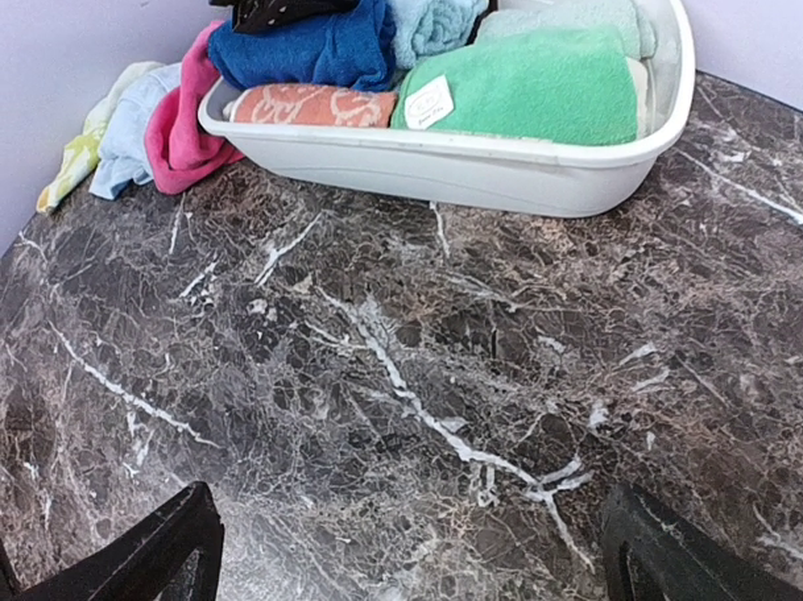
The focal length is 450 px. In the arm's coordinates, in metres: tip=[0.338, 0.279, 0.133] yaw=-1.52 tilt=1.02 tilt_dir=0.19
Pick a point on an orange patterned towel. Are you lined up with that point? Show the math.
Orange patterned towel: pixel (323, 106)
Spot straight below the gripper: (469, 527)
Offset right in the image ≈ -0.074 m
Offset up in the image ≈ 0.255 m
Image right, in the arm's axes = (cos(yaw), sin(yaw)) = (cos(-1.52), sin(-1.52)) = (0.051, -0.999)
Image up, in the arm's axes = (-sin(yaw), cos(yaw)) = (0.999, 0.051)
Move = offset right × image right + offset up × image up = -0.074 × (0.051, -0.999) + 0.255 × (0.999, 0.051) = (0.251, 0.087) m
Target = tip + move = (0.338, 0.279) + (0.251, 0.087) = (0.589, 0.366) m
Distance to move = √(0.251² + 0.087²) = 0.266 m
Lined up (within 0.02 m)? 0.266 ≥ 0.02, so no
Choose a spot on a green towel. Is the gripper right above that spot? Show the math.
Green towel: pixel (558, 86)
Spot straight below the gripper: (469, 527)
Offset right in the image ≈ 0.073 m
Offset up in the image ≈ 0.200 m
Image right, in the arm's axes = (cos(yaw), sin(yaw)) = (cos(-1.52), sin(-1.52)) = (0.051, -0.999)
Image up, in the arm's axes = (-sin(yaw), cos(yaw)) = (0.999, 0.051)
Move = offset right × image right + offset up × image up = 0.073 × (0.051, -0.999) + 0.200 × (0.999, 0.051) = (0.204, -0.063) m
Target = tip + move = (0.338, 0.279) + (0.204, -0.063) = (0.542, 0.216) m
Distance to move = √(0.204² + (-0.063)²) = 0.214 m
Lined up (within 0.02 m)? 0.214 ≥ 0.02, so no
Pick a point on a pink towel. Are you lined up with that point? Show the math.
Pink towel: pixel (182, 153)
Spot straight below the gripper: (469, 527)
Offset right in the image ≈ -0.216 m
Offset up in the image ≈ 0.271 m
Image right, in the arm's axes = (cos(yaw), sin(yaw)) = (cos(-1.52), sin(-1.52)) = (0.051, -0.999)
Image up, in the arm's axes = (-sin(yaw), cos(yaw)) = (0.999, 0.051)
Move = offset right × image right + offset up × image up = -0.216 × (0.051, -0.999) + 0.271 × (0.999, 0.051) = (0.260, 0.230) m
Target = tip + move = (0.338, 0.279) + (0.260, 0.230) = (0.598, 0.509) m
Distance to move = √(0.260² + 0.230²) = 0.347 m
Lined up (within 0.02 m)? 0.347 ≥ 0.02, so no
